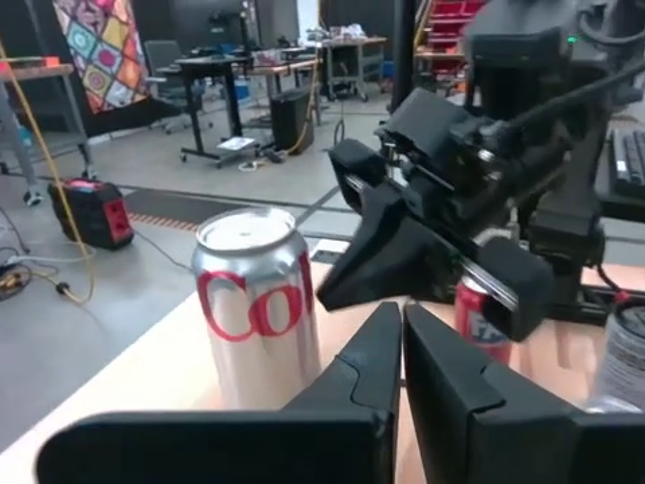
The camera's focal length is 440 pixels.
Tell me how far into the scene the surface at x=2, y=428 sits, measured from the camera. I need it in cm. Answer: 160.7
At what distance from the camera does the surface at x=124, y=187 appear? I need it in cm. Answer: 377.5
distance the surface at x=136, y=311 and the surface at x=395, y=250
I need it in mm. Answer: 2152
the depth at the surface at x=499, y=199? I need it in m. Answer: 0.275
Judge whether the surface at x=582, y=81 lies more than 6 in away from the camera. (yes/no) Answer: Yes
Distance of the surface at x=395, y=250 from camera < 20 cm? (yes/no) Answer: No
